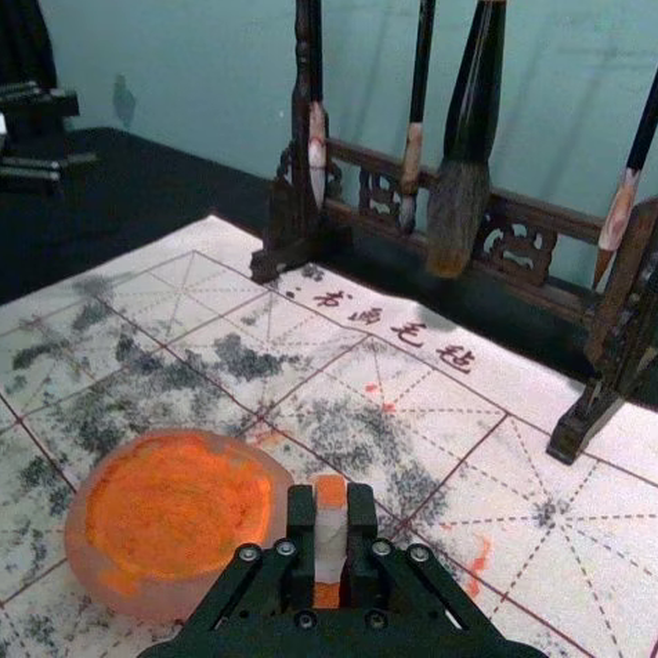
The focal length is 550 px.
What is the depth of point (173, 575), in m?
0.209
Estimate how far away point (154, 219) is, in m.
0.544
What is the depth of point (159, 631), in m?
0.217
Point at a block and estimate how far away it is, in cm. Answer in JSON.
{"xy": [329, 539], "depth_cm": 15.7}
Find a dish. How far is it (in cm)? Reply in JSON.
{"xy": [268, 473], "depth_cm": 24.6}
